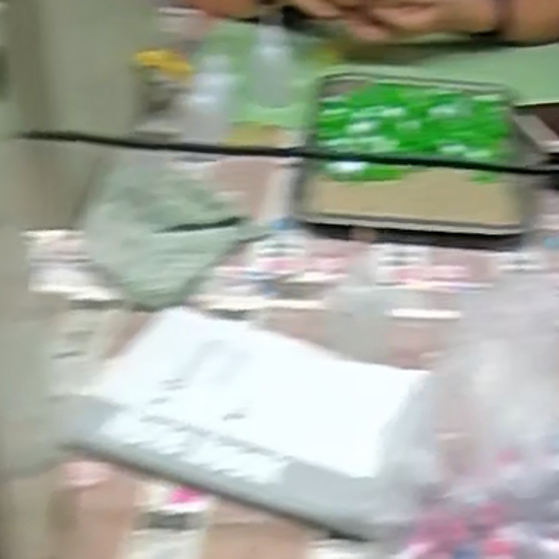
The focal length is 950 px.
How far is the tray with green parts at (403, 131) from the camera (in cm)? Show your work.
Edges: (297, 180), (528, 180)
Actual span ≈ 21.8 cm
Apparent span = 528 - 297 = 231 px
Depth = focal length · actual span / apparent span = 950 · 21.8 / 231 = 89.7 cm
